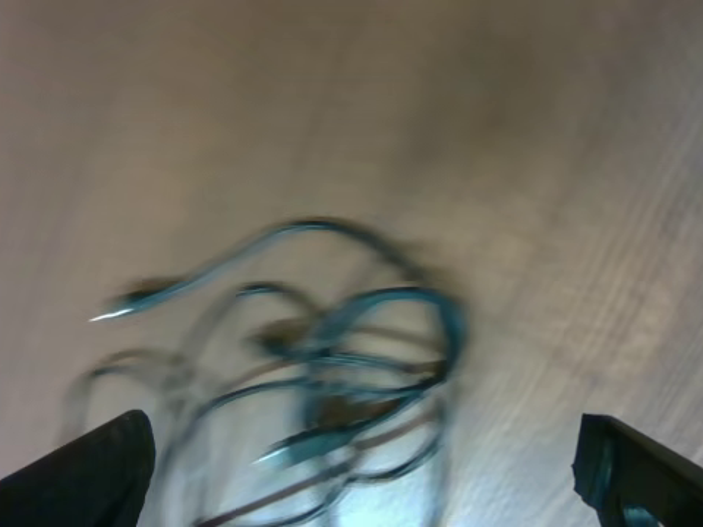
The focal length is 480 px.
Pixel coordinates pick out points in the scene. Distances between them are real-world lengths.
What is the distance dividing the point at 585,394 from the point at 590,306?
33 millimetres

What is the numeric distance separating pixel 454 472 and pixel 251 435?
0.097 metres

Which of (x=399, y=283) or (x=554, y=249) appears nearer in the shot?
(x=554, y=249)

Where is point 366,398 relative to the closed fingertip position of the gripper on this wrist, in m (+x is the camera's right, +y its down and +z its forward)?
(0.003, 0.024, 0.111)

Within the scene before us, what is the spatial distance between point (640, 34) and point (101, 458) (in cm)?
20.4

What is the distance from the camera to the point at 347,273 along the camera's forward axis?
20.9 cm

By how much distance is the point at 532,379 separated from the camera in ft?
0.592

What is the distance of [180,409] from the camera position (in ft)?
0.800

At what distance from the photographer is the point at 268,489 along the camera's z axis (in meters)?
0.225

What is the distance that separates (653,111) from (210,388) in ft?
0.736

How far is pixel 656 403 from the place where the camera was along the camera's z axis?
16.4 cm

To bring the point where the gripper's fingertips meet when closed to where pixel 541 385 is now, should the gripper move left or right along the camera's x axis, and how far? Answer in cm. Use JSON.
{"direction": "right", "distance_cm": 6.9}

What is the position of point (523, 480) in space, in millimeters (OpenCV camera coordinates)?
(67, 85, 182)

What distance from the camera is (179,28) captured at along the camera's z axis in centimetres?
24.2

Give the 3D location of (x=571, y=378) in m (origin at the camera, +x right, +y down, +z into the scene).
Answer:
(0.083, 0.043, 0.175)

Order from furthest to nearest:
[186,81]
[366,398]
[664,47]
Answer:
[186,81], [366,398], [664,47]

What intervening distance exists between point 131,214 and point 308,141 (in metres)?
0.109

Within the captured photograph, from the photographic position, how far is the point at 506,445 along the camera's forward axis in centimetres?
18.4

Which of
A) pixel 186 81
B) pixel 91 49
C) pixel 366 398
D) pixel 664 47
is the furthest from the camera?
pixel 91 49

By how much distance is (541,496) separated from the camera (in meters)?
0.179

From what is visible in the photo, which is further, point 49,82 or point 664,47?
point 49,82

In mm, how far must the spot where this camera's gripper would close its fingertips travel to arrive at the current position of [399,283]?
110

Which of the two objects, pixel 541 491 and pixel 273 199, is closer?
pixel 541 491

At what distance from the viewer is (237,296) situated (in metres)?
0.230

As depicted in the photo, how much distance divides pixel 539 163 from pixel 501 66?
4.2cm

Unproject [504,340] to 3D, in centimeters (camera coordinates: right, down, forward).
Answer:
(6.0, 3.0, 18.4)

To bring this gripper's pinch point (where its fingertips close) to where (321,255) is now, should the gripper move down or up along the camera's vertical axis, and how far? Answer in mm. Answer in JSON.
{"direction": "up", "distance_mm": 38}
